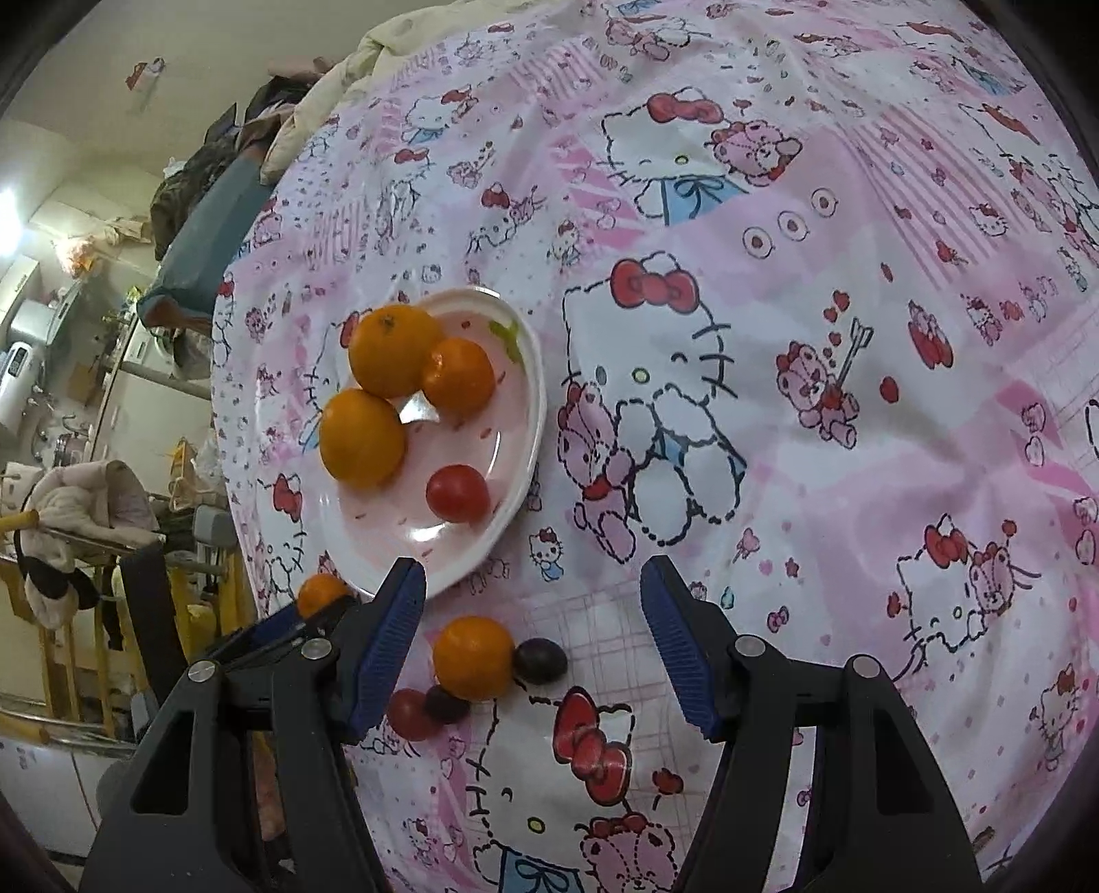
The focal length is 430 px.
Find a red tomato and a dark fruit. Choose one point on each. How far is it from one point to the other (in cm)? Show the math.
Red tomato: pixel (455, 488), depth: about 20.8 cm
Dark fruit: pixel (540, 661), depth: about 17.5 cm
Difference in the image plane: about 8.7 cm
Depth difference = 20.8 - 17.5 = 3.3 cm
Straight-line distance = sqrt(difference in the image plane^2 + depth difference^2) = sqrt(8.7^2 + 3.3^2) = 9.3 cm
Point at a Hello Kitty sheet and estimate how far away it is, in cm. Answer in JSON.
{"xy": [795, 246], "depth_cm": 15.1}
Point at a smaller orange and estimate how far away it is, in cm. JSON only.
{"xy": [471, 652], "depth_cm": 17.6}
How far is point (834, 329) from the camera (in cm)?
13.9
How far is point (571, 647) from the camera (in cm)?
17.9
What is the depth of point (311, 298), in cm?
38.9
